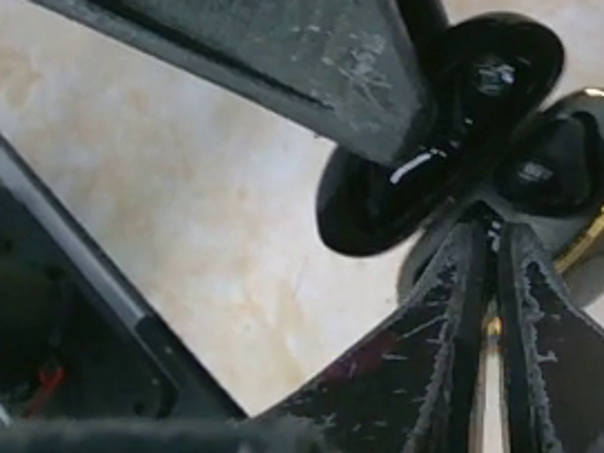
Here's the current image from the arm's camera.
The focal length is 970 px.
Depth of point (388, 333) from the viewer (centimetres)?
It's 10.2 centimetres away.
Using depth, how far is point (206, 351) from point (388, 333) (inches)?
Best guess: 14.6 inches.
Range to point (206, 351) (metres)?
It's about 0.466 metres away.
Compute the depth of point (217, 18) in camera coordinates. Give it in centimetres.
Approximately 16.3 centimetres.
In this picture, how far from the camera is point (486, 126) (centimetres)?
It's about 15.5 centimetres away.
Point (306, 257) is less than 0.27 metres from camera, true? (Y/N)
N
